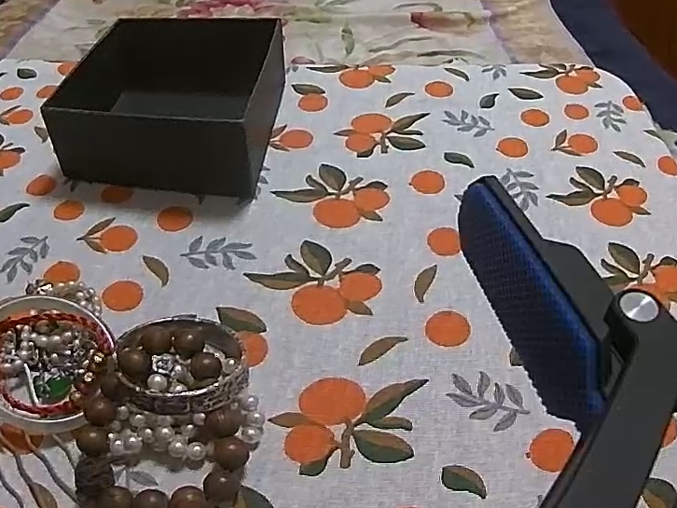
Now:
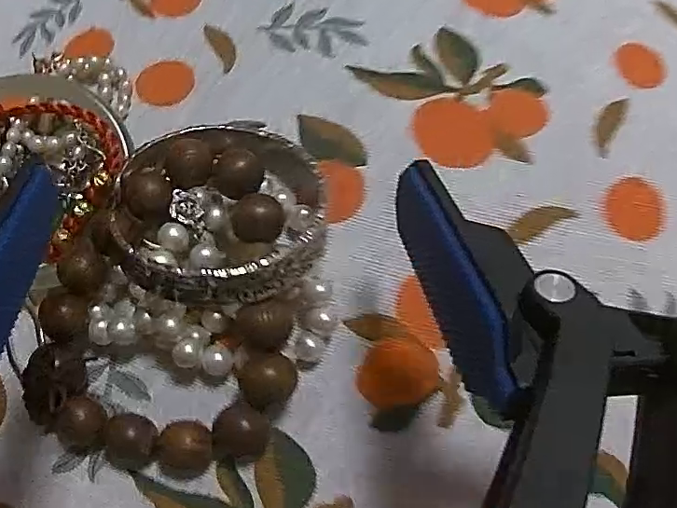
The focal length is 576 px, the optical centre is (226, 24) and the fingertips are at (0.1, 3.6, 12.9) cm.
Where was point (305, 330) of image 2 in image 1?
[246, 426]
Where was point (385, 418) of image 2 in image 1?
[308, 468]
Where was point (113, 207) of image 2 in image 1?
[112, 371]
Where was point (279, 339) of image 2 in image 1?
[232, 430]
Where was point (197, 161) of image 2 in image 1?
[161, 339]
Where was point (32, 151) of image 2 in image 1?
[41, 345]
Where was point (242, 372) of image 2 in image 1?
[214, 454]
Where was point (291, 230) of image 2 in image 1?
[225, 373]
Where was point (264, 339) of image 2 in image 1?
[223, 431]
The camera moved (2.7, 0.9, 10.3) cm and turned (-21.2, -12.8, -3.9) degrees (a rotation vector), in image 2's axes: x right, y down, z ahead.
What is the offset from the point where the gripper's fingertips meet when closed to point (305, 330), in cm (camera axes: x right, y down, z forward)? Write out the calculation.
Same point in image 1: (246, 426)
Lens distortion: too large to triangulate
Estimated depth ≈ 12.5 cm
Right of the camera ≈ 1.9 cm
Down from the camera ≈ 7.4 cm
From the fingertips = (right, down, depth) - fingertips = (1.9, 7.4, 12.5) - (0.1, 3.6, 12.9) = (1.8, 3.8, -0.4) cm
Is that point where the fingertips would close? no
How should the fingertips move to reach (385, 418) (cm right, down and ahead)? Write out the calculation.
Same point in image 1: (308, 468)
Lens distortion: too large to triangulate
Estimated depth ≈ 11.0 cm
Right of the camera ≈ 3.8 cm
Down from the camera ≈ 9.4 cm
From the fingertips = (right, down, depth) - fingertips = (3.8, 9.4, 11.0) - (0.1, 3.6, 12.9) = (3.7, 5.8, -1.9) cm
Is that point where the fingertips would close? no
